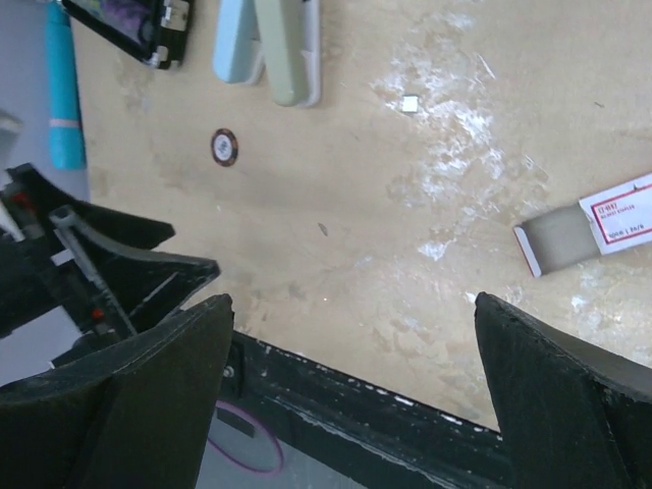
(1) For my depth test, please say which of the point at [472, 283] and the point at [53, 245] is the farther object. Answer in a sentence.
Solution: I think the point at [472, 283].
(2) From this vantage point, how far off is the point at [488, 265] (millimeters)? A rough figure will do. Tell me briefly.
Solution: 327 millimeters, roughly.
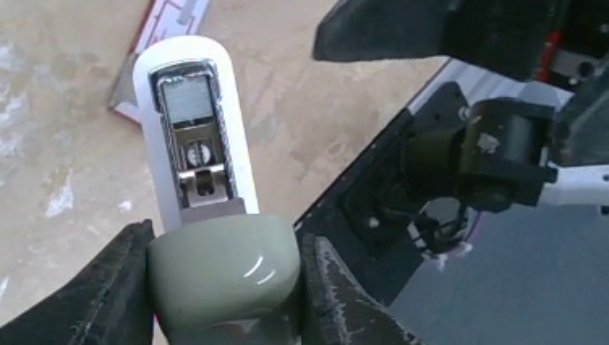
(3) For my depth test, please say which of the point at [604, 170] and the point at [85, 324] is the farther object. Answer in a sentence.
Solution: I think the point at [604, 170].
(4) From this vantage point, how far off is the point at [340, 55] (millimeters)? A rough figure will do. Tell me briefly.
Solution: 240 millimeters, roughly.
